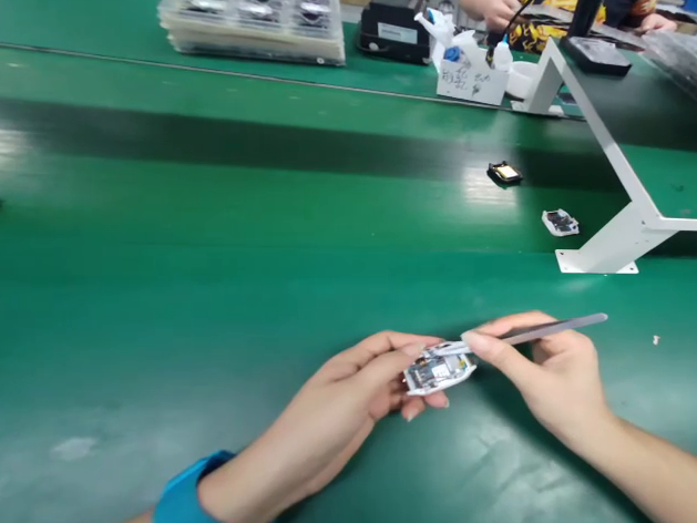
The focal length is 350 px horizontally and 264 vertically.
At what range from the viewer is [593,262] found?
0.311 metres

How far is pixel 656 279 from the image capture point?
12.38 inches

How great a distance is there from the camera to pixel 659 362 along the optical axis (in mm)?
272

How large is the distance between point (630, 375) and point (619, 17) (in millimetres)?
1150

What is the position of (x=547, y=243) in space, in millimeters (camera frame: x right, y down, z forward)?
(218, -24, 363)

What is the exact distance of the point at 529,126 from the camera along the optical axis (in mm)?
547

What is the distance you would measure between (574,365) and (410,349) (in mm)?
117

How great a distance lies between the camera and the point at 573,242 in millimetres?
354

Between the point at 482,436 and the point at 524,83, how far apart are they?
2.204ft

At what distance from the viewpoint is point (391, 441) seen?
0.290 metres

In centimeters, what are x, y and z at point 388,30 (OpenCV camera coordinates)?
(5.3, -53.3, 59.3)

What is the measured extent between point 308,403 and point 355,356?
0.150 ft

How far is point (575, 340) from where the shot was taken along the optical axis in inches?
8.53

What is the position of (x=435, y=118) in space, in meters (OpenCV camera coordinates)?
(0.125, -0.307, 0.543)

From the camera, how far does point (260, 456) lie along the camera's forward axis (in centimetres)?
23.8

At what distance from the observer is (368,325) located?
1.137 feet
